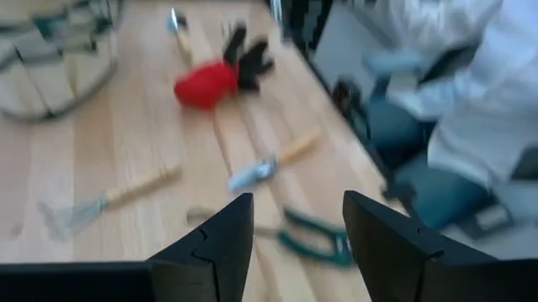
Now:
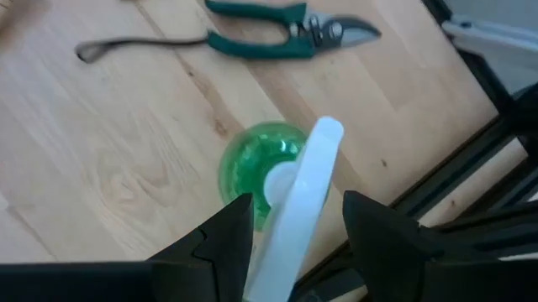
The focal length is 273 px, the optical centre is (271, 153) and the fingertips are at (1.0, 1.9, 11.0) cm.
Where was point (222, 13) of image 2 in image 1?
[292, 219]
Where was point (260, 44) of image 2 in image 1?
[314, 249]
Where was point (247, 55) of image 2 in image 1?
[304, 253]
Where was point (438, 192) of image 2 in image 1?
out of view
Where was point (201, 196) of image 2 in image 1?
out of view
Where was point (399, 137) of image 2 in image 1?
out of view
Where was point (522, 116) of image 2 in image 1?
out of view
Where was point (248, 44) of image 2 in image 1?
[305, 246]
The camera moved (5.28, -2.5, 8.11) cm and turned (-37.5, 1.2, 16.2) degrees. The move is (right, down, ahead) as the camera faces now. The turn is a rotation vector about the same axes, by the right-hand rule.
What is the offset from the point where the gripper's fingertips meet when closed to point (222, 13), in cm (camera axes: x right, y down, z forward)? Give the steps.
Same point in image 1: (292, 219)
Lens distortion: small
Corrected for the turn = (292, 219) rotated by (37.5, -1.2, -16.2) degrees = (279, 26)
Shift in x = 279 − 222 = 57 px
Pixels from centre = 279 − 271 = 8 px
Depth = (focal length × move right − pixels from centre × move ahead) / shift = (273 × 5.28 − 8 × 8.11) / 57 = (1441.44 − 64.88) / 57 = 1376.56 / 57 = 24.2 cm
Right of the camera = (x − centre x) × depth / focal length = (222 − 271) × 24.2 / 273 = -4.3 cm
Down from the camera = (y − centre y) × depth / focal length = (13 − 153) × 24.2 / 273 = -12.4 cm
Offset = (right, down, depth) − fingertips = (-4.3, -12.4, 24.2) − (1.0, 1.9, 11.0) = (-5.3, -14.3, 13.2) cm
If I closed now, would that point be between the fingertips? no
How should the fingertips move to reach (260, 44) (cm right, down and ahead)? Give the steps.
Same point in image 1: (314, 249)
Lens distortion: small
Corrected for the turn = (314, 249) rotated by (37.5, -1.2, -16.2) degrees = (307, 51)
Shift in x = 307 − 260 = 47 px
Pixels from centre = 307 − 271 = 36 px
Depth = (focal length × move right − pixels from centre × move ahead) / shift = (273 × 5.28 − 36 × 8.11) / 47 = (1441.44 − 291.96) / 47 = 1149.48 / 47 = 24.5 cm
Right of the camera = (x − centre x) × depth / focal length = (260 − 271) × 24.5 / 273 = -1.0 cm
Down from the camera = (y − centre y) × depth / focal length = (44 − 153) × 24.5 / 273 = -9.8 cm
Offset = (right, down, depth) − fingertips = (-1.0, -9.8, 24.5) − (1.0, 1.9, 11.0) = (-2.0, -11.7, 13.5) cm
If I closed now, would that point be between the fingertips? no
